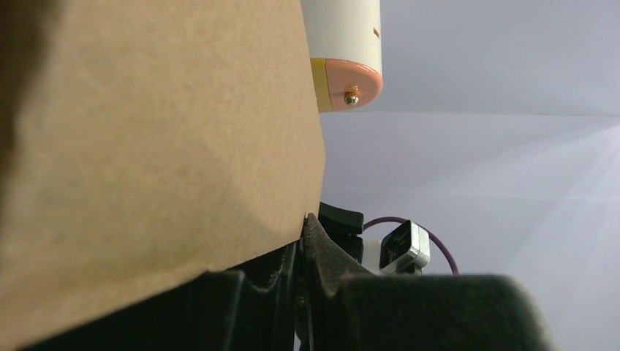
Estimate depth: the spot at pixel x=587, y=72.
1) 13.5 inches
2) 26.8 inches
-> 2) 26.8 inches
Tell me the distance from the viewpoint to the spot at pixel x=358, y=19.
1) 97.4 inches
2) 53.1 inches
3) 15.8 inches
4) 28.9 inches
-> 3) 15.8 inches
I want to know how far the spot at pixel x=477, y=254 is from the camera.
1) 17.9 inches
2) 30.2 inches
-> 2) 30.2 inches
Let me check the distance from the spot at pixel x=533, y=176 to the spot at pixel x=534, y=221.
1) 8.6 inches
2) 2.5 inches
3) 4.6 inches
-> 3) 4.6 inches
